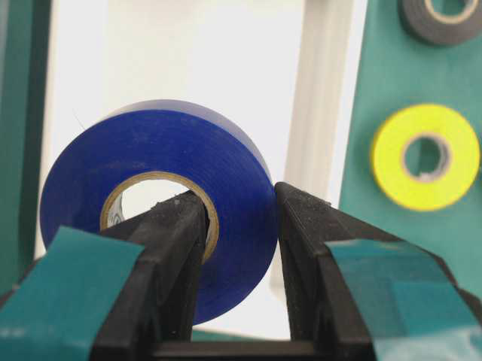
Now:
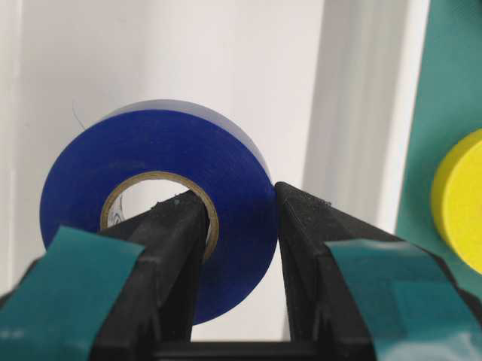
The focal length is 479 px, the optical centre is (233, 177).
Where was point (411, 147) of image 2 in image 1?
[357, 125]
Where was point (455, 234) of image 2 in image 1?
[383, 179]
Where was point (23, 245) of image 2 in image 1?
hidden
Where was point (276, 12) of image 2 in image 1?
[270, 38]
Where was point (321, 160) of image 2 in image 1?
[299, 134]
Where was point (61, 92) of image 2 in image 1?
[129, 87]
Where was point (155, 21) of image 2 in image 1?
[193, 42]
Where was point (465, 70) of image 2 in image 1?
[391, 76]
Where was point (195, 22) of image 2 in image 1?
[218, 44]
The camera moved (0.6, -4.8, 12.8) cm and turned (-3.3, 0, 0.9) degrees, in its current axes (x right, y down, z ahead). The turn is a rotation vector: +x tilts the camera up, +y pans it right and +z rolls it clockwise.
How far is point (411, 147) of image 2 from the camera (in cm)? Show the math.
Same point in image 1: (357, 125)
Lens distortion: small
Without the rotation = (357, 125) rotated by (3.3, 0, -0.9) degrees = (357, 95)
Shift in x = 357 - 411 = -54 px
Pixels from centre = 357 - 233 = 124 px
Depth = (focal length * move right - pixels from centre * move ahead) / shift = (479 * 0.6 - 124 * 12.8) / (-54) = (287.4 - 1587.2) / (-54) = -1299.8 / (-54) = 24.1 cm
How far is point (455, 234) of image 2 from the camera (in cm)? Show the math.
Same point in image 1: (383, 179)
Lens distortion: small
Without the rotation = (383, 179) rotated by (3.3, 0, -0.9) degrees = (383, 149)
Shift in y = 149 - 234 = -85 px
Pixels from centre = 149 - 177 = -28 px
Depth = (focal length * move down - pixels from centre * move ahead) / shift = (479 * (-4.8) - (-28) * 12.8) / (-85) = (-2299.2 - (-358.4)) / (-85) = -1940.8 / (-85) = 22.8 cm
